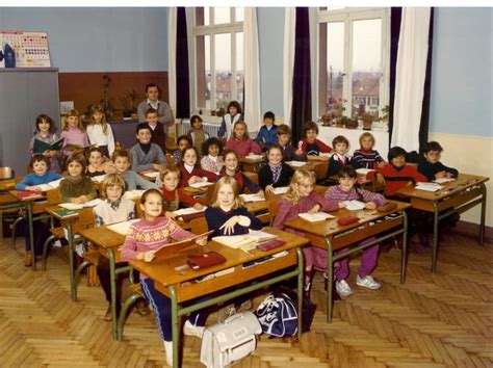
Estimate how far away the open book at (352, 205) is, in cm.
475.8
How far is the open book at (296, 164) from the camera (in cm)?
697.7
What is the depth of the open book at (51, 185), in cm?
551.0
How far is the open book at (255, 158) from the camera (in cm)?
747.5
